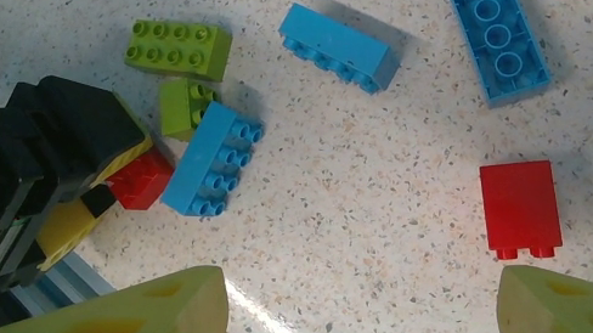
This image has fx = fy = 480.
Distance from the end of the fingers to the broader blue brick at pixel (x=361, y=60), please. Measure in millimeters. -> 169
